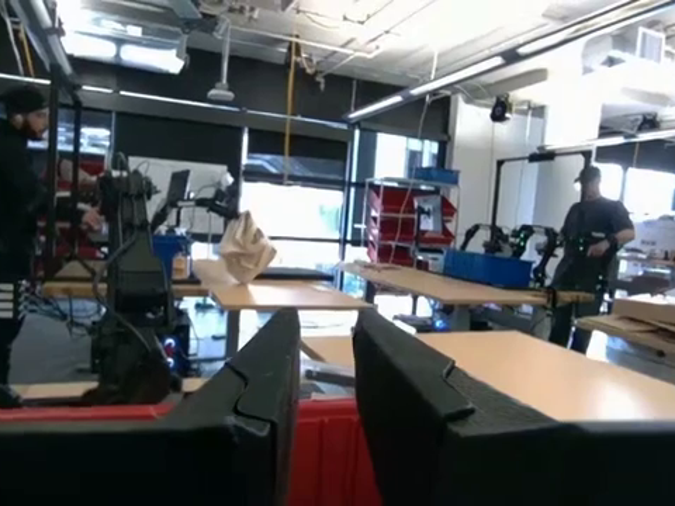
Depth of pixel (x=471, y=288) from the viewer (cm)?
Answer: I'd estimate 301 cm.
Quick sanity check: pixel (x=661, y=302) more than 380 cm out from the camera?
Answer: no
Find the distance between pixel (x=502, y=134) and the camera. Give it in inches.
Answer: The depth is 206 in.
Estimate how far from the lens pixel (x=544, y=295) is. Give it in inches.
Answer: 114 in.
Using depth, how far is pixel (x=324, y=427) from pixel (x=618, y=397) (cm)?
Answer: Just about 81 cm.
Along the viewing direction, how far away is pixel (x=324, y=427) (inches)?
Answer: I'd say 15 in.
